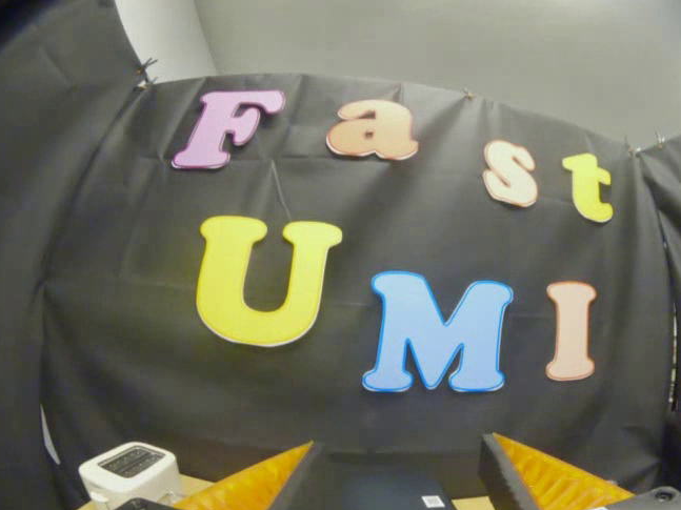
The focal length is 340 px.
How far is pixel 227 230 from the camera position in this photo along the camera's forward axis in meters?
0.84

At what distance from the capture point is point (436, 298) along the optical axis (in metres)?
0.78

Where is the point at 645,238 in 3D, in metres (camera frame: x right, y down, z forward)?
(0.955, -0.101, 0.745)

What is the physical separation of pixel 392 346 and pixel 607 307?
682 millimetres

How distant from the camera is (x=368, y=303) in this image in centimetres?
77.6

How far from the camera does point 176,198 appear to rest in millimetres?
871

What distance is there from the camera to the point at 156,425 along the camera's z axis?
66.3 centimetres

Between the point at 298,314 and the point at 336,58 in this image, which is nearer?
the point at 298,314

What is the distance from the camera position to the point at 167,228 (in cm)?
83.7

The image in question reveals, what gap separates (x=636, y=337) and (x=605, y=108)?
2.35 meters

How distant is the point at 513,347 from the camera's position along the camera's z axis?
73.2 centimetres

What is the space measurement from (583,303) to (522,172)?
49.0 centimetres

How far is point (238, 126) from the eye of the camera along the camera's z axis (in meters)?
0.95

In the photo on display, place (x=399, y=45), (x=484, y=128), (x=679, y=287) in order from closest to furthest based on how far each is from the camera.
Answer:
(x=679, y=287) → (x=484, y=128) → (x=399, y=45)

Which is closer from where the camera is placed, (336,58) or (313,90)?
(313,90)

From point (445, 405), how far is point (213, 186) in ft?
2.91

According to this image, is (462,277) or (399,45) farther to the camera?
(399,45)

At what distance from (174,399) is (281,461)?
742 millimetres

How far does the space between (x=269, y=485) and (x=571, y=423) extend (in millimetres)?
942

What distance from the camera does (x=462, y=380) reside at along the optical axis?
70.6 centimetres

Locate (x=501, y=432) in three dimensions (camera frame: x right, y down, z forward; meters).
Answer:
(0.386, 0.496, 0.651)

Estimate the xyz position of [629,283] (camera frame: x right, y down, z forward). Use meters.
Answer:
(0.869, 0.070, 0.741)

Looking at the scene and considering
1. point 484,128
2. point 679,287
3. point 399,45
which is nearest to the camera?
point 679,287
